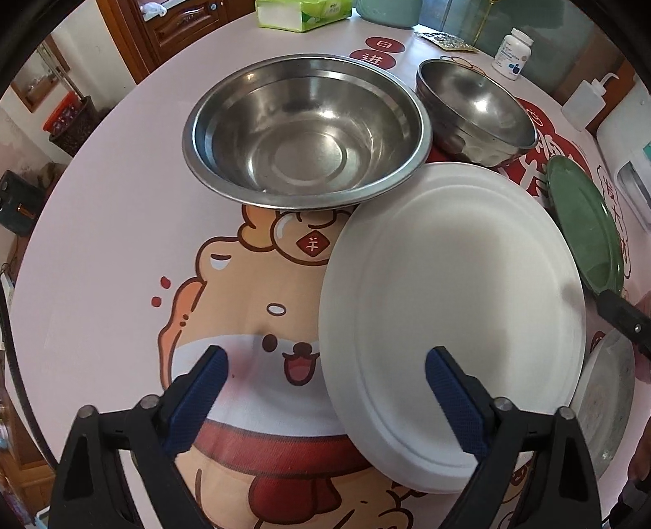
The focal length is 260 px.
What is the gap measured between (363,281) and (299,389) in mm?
71

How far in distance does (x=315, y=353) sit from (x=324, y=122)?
0.547 ft

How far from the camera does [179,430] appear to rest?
0.060 m

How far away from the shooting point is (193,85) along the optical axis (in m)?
0.216

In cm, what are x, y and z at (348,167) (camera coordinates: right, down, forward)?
(1.6, -7.0, 17.7)

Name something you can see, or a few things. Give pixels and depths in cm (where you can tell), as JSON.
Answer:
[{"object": "green plate", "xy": [585, 228]}, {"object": "white plate", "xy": [451, 312], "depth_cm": 14.8}, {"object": "white appliance", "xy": [636, 161]}, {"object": "round table", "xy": [115, 245], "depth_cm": 15.5}, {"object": "smaller steel bowl", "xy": [476, 107], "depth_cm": 16.9}, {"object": "tissue box", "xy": [300, 10]}]

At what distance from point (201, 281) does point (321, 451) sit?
12.7cm

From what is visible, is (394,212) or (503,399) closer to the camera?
(503,399)

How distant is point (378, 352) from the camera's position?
14.0 centimetres

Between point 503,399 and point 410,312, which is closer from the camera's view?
point 503,399

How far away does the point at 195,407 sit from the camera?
0.074 meters

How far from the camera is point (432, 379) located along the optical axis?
3.92 inches

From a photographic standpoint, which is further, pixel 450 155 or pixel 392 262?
pixel 450 155

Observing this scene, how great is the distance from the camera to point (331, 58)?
15.3cm

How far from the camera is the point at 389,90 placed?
15.0cm

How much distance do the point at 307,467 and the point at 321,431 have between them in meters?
0.026

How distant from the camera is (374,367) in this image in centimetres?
13.7

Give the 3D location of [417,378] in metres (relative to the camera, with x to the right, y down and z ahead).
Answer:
(0.055, 0.067, 0.135)
